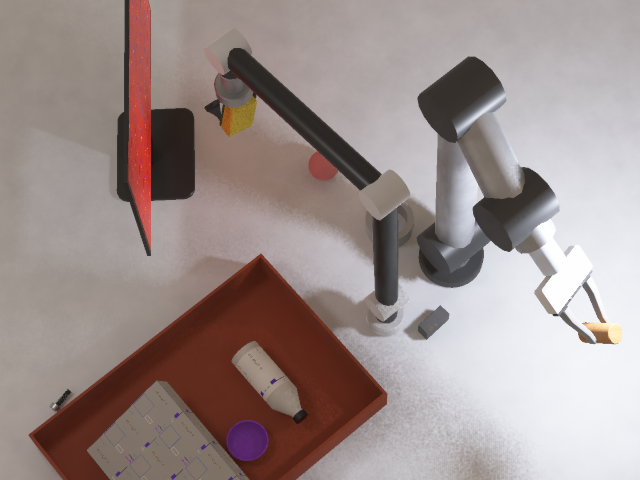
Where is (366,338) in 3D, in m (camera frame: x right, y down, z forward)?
(0.097, 0.205, 3.200)

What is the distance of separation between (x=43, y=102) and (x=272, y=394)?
87.6 cm

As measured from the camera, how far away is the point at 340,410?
3.138 m

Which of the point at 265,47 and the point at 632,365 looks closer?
the point at 632,365

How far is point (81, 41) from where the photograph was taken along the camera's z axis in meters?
3.487

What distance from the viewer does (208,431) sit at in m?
3.047

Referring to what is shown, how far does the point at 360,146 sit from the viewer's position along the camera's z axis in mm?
3371

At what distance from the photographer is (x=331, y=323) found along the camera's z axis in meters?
3.214

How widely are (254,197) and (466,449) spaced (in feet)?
2.339

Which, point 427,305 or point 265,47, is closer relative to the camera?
point 427,305

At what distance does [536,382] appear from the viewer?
3156mm

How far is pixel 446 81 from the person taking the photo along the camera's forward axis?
8.588 ft

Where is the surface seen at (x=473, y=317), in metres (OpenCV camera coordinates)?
(0.321, 0.162, 3.213)

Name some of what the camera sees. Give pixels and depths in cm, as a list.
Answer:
- box [433,322]: 317.1 cm
- sponge [238,117]: 311.7 cm

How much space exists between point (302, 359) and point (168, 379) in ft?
0.918

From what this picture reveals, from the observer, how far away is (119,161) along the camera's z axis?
11.016 ft

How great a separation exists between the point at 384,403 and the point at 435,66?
0.800 meters

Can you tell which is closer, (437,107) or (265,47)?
(437,107)
